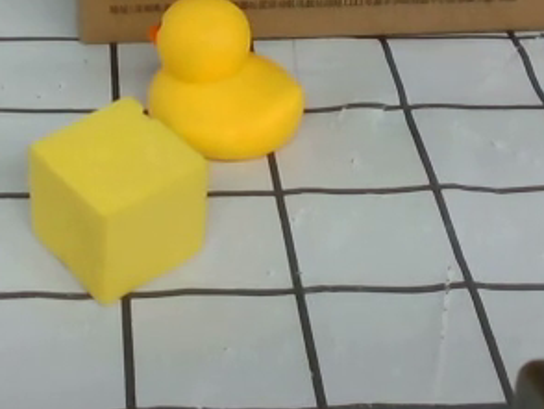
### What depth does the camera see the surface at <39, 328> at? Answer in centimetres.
29.7 centimetres or so.

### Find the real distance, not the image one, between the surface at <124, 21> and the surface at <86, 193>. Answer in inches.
Roughly 4.6 inches in a straight line.

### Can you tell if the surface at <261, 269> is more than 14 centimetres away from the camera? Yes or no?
yes

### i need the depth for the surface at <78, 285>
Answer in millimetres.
About 309 millimetres from the camera.

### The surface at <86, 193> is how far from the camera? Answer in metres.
0.286 metres from the camera.

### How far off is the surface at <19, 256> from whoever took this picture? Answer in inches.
It's about 12.4 inches away.

